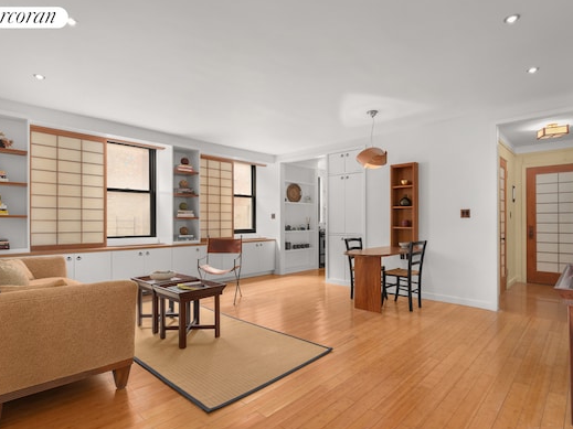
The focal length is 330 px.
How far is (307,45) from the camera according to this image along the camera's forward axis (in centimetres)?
284

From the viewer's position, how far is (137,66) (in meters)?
3.28

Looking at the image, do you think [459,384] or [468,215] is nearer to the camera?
[459,384]

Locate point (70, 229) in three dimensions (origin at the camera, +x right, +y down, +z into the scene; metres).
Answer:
(-3.12, 0.23, 4.92)

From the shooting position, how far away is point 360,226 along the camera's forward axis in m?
5.86

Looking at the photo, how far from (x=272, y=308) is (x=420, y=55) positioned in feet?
11.2

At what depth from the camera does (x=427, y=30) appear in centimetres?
257

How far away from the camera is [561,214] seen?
5628 mm

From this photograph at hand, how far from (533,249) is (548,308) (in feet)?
6.85

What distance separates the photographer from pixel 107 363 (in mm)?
2303

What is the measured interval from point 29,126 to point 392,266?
218 inches

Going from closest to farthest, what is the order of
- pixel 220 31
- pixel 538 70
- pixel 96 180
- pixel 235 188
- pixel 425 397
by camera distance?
pixel 425 397 → pixel 220 31 → pixel 538 70 → pixel 96 180 → pixel 235 188

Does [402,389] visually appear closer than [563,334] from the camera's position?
Yes

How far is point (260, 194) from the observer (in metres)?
7.64

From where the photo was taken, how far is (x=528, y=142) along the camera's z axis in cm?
565

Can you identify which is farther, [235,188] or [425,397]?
[235,188]

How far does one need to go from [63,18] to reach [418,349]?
12.8ft

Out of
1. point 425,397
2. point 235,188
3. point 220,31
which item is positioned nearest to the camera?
point 425,397

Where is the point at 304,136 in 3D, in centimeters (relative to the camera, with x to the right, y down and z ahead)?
(33, -138, 586)

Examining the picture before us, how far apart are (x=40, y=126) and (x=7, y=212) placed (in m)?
1.23

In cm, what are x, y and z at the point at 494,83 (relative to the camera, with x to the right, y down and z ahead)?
(228, -143, 353)

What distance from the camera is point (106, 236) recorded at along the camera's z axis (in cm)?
528

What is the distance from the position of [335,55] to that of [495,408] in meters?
2.99
